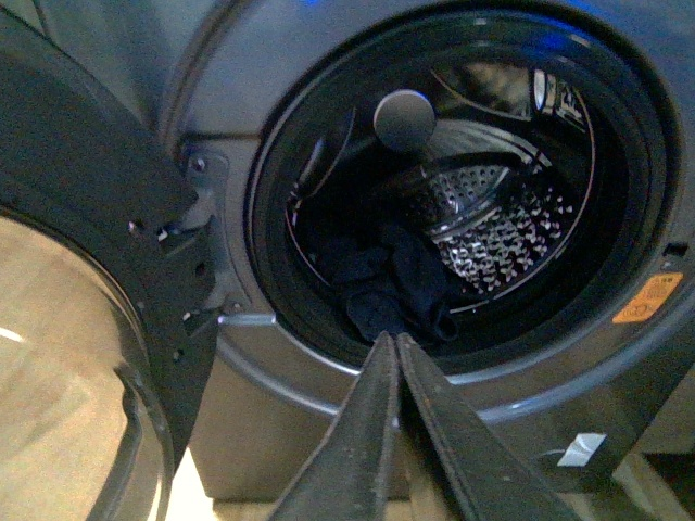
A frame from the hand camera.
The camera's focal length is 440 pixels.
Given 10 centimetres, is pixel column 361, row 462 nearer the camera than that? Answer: yes
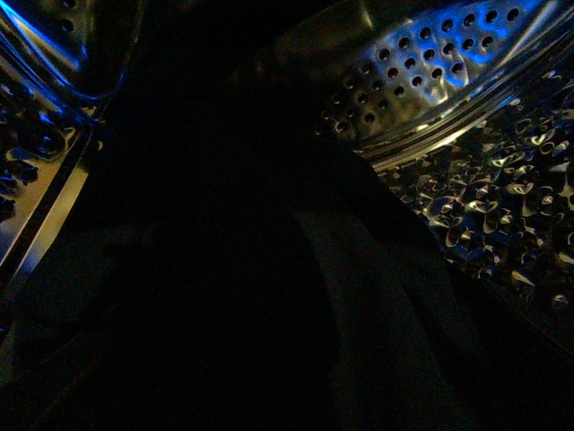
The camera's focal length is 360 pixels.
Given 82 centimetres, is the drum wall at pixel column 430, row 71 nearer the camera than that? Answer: yes
